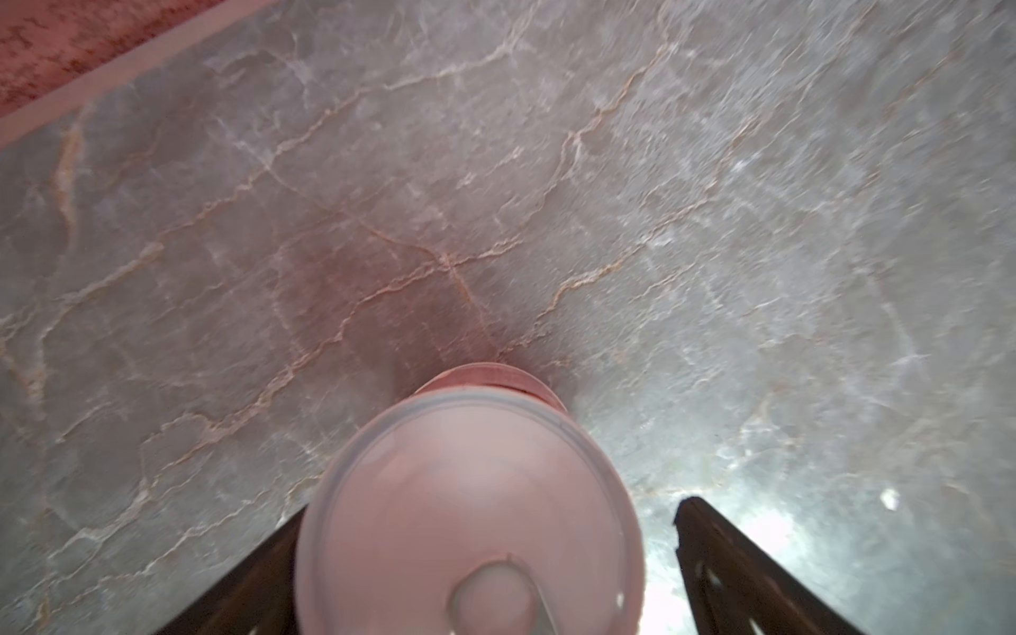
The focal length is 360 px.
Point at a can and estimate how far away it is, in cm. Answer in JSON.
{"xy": [468, 512], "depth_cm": 7.8}
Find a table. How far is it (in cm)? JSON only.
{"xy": [770, 528], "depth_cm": 13.7}
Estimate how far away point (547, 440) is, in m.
0.077
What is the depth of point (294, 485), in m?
0.137
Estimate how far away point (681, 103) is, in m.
0.144
